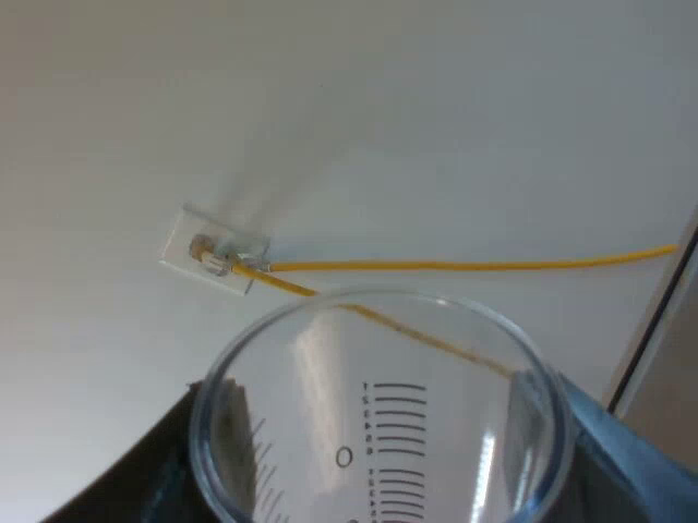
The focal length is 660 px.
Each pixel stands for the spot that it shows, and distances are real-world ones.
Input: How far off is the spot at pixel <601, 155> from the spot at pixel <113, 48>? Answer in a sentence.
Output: The straight-line distance between the spot at pixel <113, 48> and the spot at pixel <601, 155> is 62.8 cm.
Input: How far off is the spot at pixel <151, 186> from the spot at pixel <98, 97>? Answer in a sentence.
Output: The straight-line distance between the spot at pixel <98, 97> and the spot at pixel <151, 186> is 11.2 cm.
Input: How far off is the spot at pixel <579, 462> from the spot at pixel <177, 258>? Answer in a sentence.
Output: The straight-line distance between the spot at pixel <177, 258> and the spot at pixel <579, 462> is 77.3 cm.
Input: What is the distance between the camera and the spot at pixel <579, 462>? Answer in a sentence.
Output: Measured from the camera, the spot at pixel <579, 462> is 8.6 cm away.
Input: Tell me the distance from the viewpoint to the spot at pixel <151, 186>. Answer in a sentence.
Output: The distance from the camera to the spot at pixel <151, 186> is 78.0 cm.
